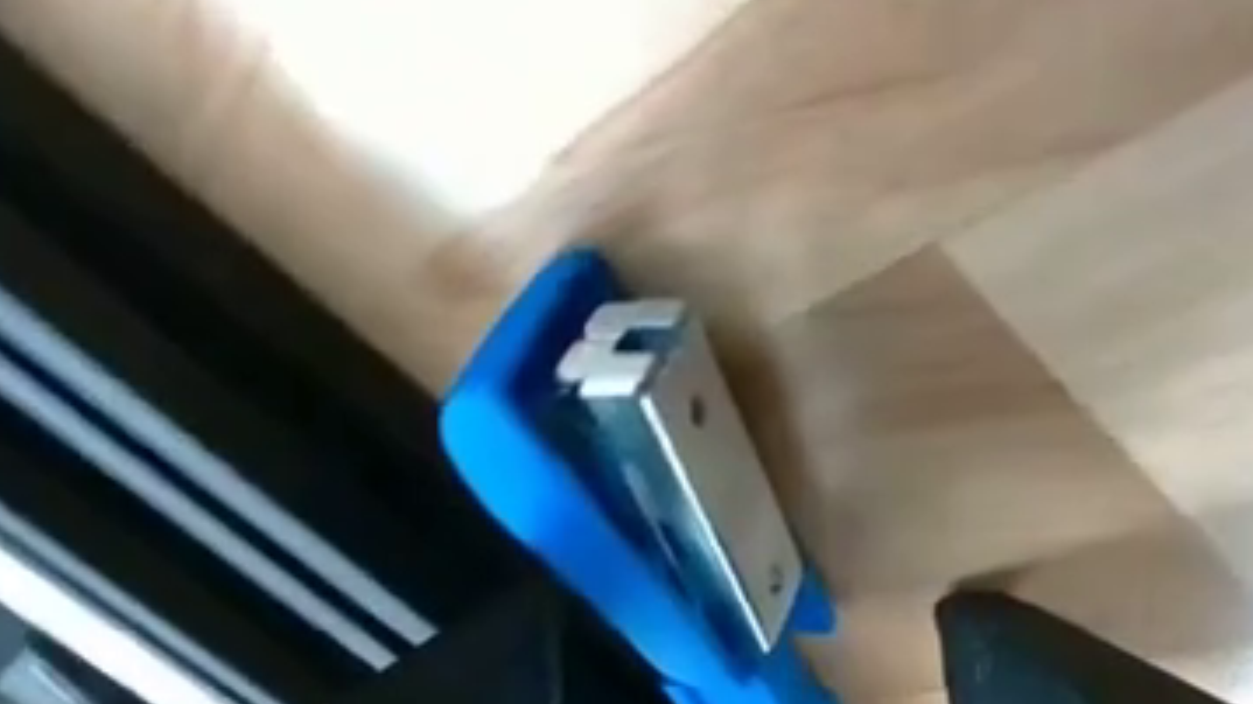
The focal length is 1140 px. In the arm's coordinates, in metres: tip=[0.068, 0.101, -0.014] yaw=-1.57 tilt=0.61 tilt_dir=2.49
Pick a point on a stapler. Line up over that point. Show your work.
Stapler: pixel (663, 506)
Going straight down, the gripper lands at: (755, 630)
Offset right in the image ≈ -0.007 m
Offset up in the image ≈ 0.022 m
Image right, in the arm's axes = (cos(yaw), sin(yaw)) = (cos(-1.57), sin(-1.57)) = (0.001, -1.000)
Image up, in the arm's axes = (-sin(yaw), cos(yaw)) = (1.000, 0.001)
Move = offset right × image right + offset up × image up = -0.007 × (0.001, -1.000) + 0.022 × (1.000, 0.001) = (0.022, 0.007) m
Target = tip + move = (0.068, 0.101) + (0.022, 0.007) = (0.090, 0.108) m
Length of the move = √(0.022² + 0.007²) = 0.023 m
Lined up before the move (within 0.02 m)? 0.023 ≥ 0.02, so no
